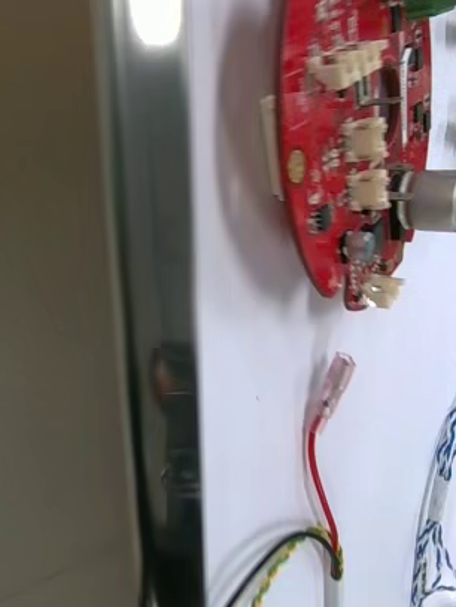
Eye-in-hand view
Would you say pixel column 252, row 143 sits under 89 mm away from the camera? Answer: No.
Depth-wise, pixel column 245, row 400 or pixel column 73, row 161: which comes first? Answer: Between pixel column 245, row 400 and pixel column 73, row 161, the one more in the foreground is pixel column 73, row 161.
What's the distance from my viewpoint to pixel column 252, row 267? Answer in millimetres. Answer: The distance from the camera to pixel column 252, row 267 comes out to 169 mm.
